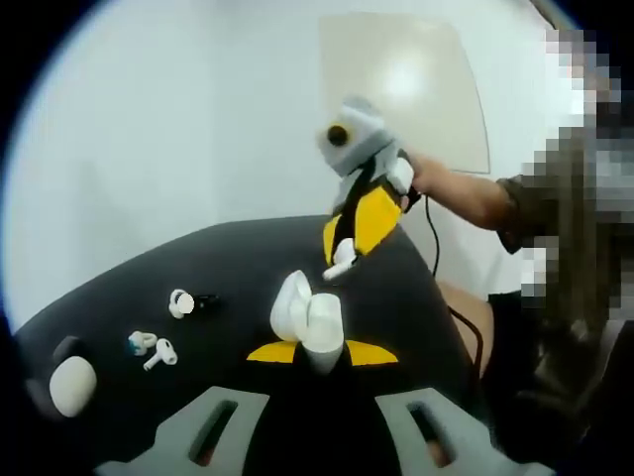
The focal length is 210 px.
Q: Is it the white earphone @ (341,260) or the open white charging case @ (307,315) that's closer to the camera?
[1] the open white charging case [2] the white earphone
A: [1] the open white charging case
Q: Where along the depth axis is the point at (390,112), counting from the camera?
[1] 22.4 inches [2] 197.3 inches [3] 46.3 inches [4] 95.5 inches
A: [1] 22.4 inches
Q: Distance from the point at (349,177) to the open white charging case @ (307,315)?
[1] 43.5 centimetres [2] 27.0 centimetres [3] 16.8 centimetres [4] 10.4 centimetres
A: [3] 16.8 centimetres
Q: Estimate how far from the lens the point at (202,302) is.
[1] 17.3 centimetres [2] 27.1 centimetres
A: [1] 17.3 centimetres
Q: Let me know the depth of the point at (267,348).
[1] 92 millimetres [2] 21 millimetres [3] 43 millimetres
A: [1] 92 millimetres
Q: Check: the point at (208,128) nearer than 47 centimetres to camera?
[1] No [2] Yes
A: [1] No
